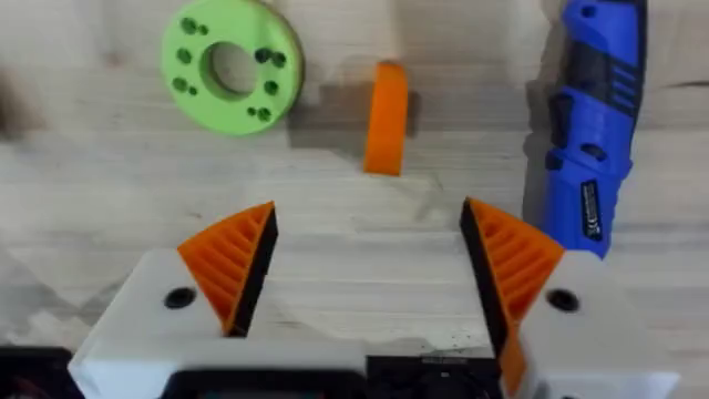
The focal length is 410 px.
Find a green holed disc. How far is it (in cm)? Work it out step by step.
Pixel: (213, 22)
Edges: (162, 67), (301, 67)
Apparent size = 301 − 162 = 139 px
Physical size ≈ 9.1 cm
Depth = focal length × physical size / apparent size = 410 × 9.1 / 139 = 26.8 cm
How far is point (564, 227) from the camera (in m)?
0.284
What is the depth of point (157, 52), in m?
0.278
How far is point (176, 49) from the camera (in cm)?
25.7
